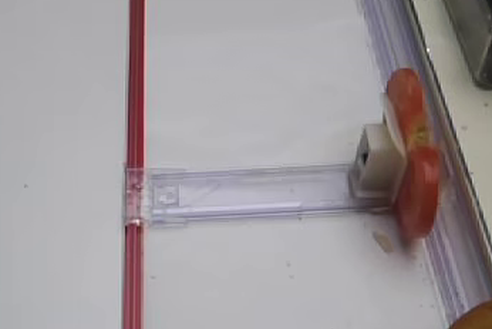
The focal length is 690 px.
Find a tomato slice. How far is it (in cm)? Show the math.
Location: (415, 204)
Edge pixels: (414, 239), (419, 148)
Span in the image = √((419 − 414)² + (239 − 148)²) = 91 px
Real span ≈ 4.6 cm
Depth = focal length × real span / span in the image = 690 × 4.6 / 91 = 34.9 cm
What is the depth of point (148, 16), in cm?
49.8
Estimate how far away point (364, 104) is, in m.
0.44
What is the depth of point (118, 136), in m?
0.44
